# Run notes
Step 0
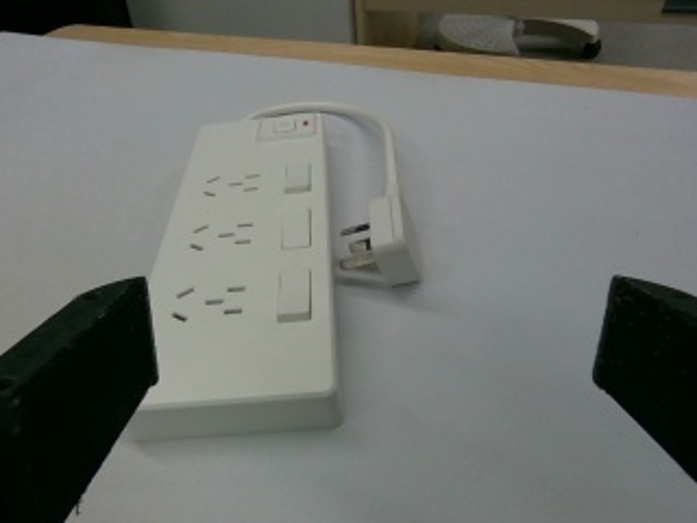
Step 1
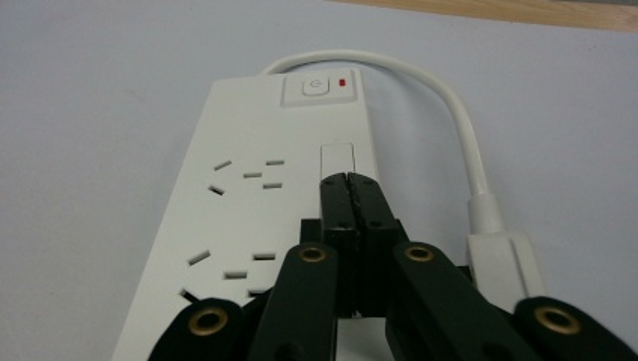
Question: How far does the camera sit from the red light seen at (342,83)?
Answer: The distance from the camera to the red light seen at (342,83) comes out to 16.8 centimeters.

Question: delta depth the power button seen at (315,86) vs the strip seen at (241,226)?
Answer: From the camera, the power button seen at (315,86) is more distant than the strip seen at (241,226) by 4.8 centimeters.

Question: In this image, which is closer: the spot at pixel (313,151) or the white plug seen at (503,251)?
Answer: From the camera's viewpoint, the closer of the spot at pixel (313,151) and the white plug seen at (503,251) is the white plug seen at (503,251).

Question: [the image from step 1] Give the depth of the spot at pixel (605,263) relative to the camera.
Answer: The estimated depth of the spot at pixel (605,263) from the camera is 12.1 centimeters.

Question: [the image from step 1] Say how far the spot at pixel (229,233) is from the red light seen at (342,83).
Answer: In the real scene, the spot at pixel (229,233) and the red light seen at (342,83) are separated by 9.6 centimeters, point to point.

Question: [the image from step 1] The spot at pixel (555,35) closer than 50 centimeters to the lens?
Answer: Yep.

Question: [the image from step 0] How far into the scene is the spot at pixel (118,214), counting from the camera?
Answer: The estimated depth of the spot at pixel (118,214) from the camera is 29.6 centimeters.

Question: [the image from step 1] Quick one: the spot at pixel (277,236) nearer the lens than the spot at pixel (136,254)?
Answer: Yep.

